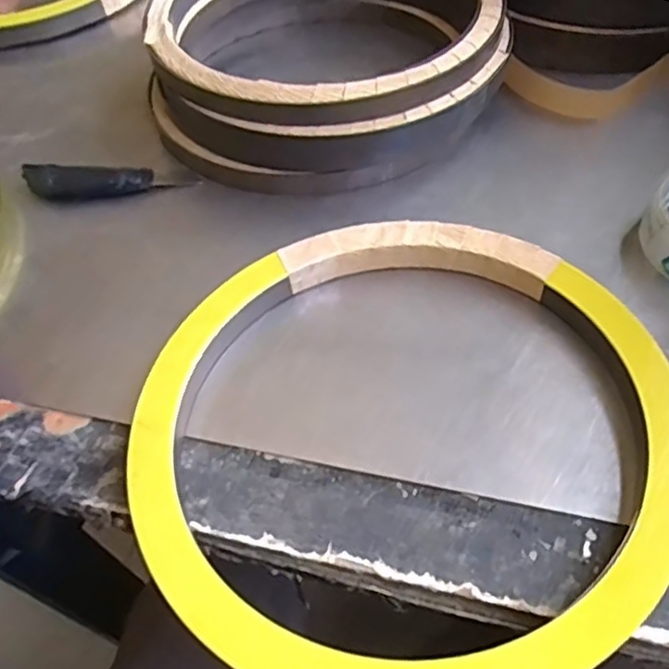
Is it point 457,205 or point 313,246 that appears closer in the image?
point 313,246

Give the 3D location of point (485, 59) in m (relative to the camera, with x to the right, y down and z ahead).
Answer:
(0.091, -0.164, 0.386)

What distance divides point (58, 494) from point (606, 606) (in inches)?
8.66

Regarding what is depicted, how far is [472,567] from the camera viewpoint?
24.6 centimetres

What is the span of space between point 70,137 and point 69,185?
6.8 centimetres

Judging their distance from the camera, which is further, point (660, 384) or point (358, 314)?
point (358, 314)

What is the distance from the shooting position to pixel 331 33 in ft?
1.77

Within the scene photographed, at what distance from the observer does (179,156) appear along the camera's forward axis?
0.42 meters

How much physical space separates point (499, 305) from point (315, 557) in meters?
0.15

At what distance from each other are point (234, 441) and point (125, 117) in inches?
10.87

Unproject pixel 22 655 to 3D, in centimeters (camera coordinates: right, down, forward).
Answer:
(-43.8, 45.3, 94.9)

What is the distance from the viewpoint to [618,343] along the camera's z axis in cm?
28.4

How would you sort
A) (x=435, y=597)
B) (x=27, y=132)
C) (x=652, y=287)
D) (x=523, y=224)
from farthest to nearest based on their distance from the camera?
(x=27, y=132), (x=523, y=224), (x=652, y=287), (x=435, y=597)

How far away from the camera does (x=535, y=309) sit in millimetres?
321

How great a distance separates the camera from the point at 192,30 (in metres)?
0.45

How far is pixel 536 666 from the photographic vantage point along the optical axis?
0.675 feet

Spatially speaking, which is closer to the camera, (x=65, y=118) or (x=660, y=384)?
(x=660, y=384)

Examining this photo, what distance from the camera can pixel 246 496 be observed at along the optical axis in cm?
27.4

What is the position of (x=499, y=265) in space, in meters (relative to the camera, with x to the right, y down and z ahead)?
(0.083, -0.035, 0.323)

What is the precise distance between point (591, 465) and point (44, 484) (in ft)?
0.76

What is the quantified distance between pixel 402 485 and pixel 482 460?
0.04 m

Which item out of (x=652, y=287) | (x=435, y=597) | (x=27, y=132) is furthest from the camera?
(x=27, y=132)

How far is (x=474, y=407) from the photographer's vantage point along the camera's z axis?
29.2cm
